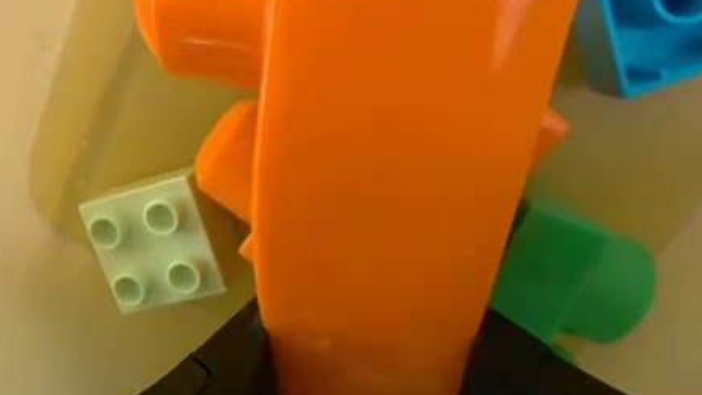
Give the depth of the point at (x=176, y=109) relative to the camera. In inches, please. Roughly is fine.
5 inches
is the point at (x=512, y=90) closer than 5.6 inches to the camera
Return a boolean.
True
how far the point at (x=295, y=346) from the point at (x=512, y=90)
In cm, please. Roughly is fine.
5 centimeters
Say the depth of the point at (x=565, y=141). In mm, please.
131 millimeters
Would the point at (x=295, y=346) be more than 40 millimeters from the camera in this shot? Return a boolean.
True
